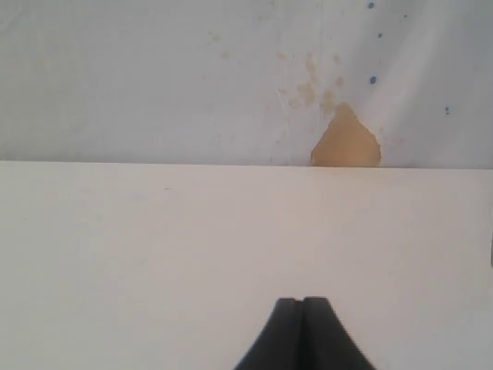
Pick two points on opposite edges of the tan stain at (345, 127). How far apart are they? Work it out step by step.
Real span ≈ 9.6 cm
Edge pixels: (345, 165), (346, 103)
Span in pixels = √((346 − 345)² + (165 − 103)²) = 62 px
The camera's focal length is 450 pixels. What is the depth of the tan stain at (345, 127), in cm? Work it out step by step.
Distance = focal length × real span ÷ span in pixels = 450 × 9.6 ÷ 62 = 69.7 cm
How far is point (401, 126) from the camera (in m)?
0.68
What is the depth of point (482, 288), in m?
0.44
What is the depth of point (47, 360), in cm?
35.8
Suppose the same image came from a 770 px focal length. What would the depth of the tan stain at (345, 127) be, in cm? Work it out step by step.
Distance = focal length × real span ÷ span in pixels = 770 × 9.6 ÷ 62 = 119.2 cm
